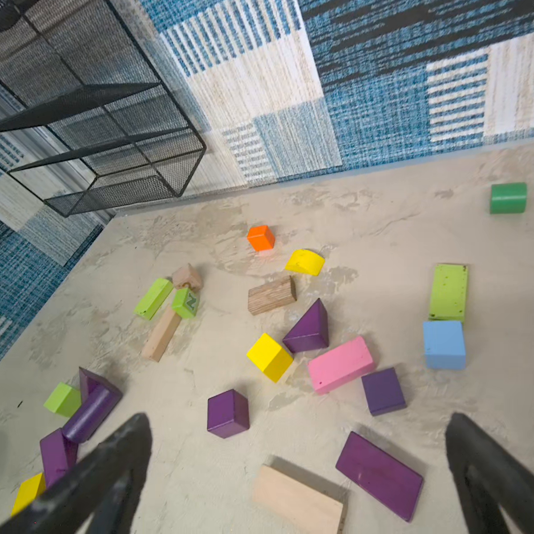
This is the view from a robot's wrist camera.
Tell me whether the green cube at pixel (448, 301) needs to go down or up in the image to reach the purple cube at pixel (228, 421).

Down

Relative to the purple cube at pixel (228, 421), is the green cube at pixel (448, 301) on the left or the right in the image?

Right

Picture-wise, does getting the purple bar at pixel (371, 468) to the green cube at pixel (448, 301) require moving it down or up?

Up

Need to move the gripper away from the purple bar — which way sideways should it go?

Left

